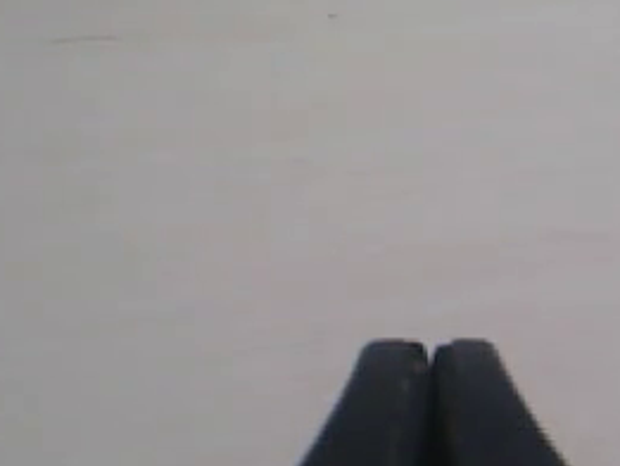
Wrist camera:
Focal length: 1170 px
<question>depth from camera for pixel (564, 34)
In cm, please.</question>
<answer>about 52.1 cm</answer>
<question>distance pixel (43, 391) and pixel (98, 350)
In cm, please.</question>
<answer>about 2.1 cm</answer>
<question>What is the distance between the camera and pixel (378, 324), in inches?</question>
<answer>about 15.1 in</answer>
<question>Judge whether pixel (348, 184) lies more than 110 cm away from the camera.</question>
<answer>no</answer>
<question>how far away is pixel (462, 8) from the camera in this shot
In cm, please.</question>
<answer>about 54.8 cm</answer>
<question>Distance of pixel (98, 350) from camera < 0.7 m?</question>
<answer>yes</answer>
